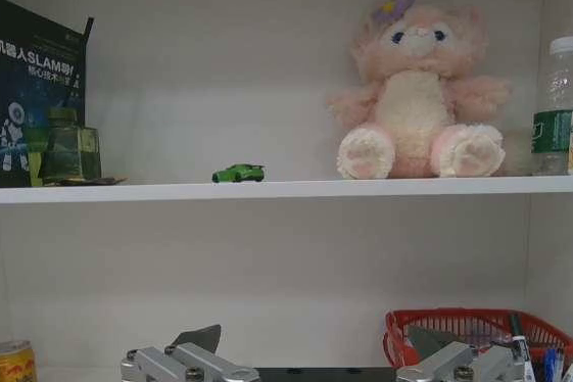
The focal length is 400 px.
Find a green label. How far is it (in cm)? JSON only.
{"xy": [551, 125], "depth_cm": 52.5}
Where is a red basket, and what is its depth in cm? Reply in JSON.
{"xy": [478, 327], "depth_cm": 70.1}
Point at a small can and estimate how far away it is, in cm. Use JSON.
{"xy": [14, 365], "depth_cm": 62.7}
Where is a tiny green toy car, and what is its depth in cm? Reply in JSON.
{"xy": [239, 173], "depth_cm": 51.8}
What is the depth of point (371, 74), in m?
0.592
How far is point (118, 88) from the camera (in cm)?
69.5
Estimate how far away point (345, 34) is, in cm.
65.6
